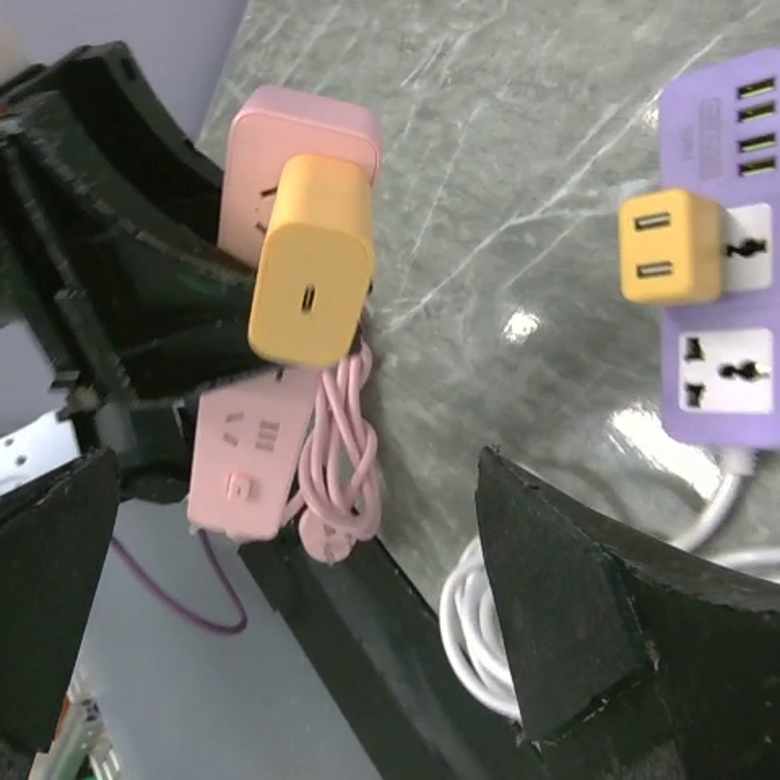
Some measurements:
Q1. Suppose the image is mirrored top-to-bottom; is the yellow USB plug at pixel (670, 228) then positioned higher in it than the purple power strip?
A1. yes

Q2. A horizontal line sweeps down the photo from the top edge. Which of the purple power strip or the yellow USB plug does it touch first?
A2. the purple power strip

